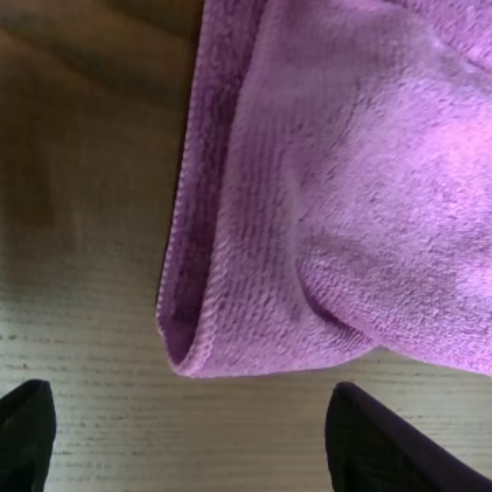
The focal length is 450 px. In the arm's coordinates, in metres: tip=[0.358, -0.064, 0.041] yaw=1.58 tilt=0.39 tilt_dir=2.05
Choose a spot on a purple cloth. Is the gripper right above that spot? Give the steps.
Purple cloth: at (397, 207)
Spot straight below the gripper: (126, 308)
Error right in the picture ≈ 0.083 m
Error up in the picture ≈ 0.032 m
Picture right, in the arm's axes = (cos(yaw), sin(yaw)) = (cos(1.58), sin(1.58)) = (-0.009, 1.000)
Picture up, in the arm's axes = (-sin(yaw), cos(yaw)) = (-1.000, -0.009)
Move = error right × picture right + error up × picture up = 0.083 × (-0.009, 1.000) + 0.032 × (-1.000, -0.009) = (-0.033, 0.083) m
Target = tip + move = (0.358, -0.064) + (-0.033, 0.083) = (0.325, 0.019) m
Length of the move = √((-0.033)² + 0.083²) = 0.089 m
Lined up (within 0.02 m)? 0.089 ≥ 0.02, so no
